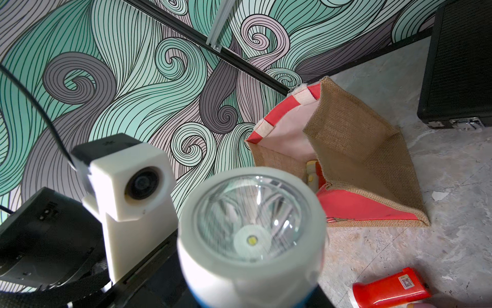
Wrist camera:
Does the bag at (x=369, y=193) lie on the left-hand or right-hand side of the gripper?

right

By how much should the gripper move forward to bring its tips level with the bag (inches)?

4.8

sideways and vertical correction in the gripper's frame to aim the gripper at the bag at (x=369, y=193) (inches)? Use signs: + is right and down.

[6.2, 2.4]

